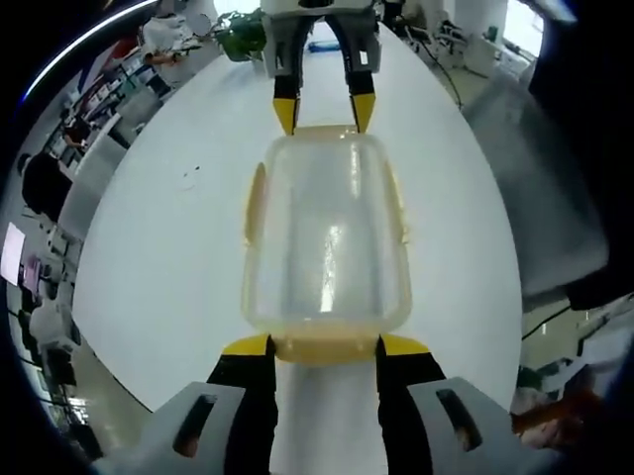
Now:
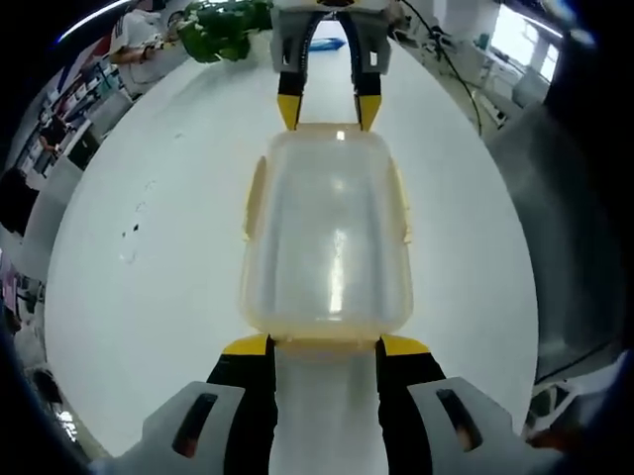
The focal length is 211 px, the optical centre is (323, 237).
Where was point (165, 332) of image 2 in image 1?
[216, 226]
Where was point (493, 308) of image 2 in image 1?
[459, 210]
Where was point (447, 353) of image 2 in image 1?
[419, 232]
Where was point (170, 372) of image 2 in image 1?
[213, 254]
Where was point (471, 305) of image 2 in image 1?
[436, 204]
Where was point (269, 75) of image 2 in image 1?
hidden
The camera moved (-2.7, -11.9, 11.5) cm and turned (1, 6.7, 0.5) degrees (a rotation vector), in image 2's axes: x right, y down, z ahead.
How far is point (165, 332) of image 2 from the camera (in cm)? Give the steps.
Match in image 1: (216, 226)
Lens distortion: too large to triangulate
Depth ~ 17.0 cm
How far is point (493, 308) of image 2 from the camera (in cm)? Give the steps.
Match in image 1: (459, 210)
Lens distortion: too large to triangulate
Depth ~ 17.4 cm
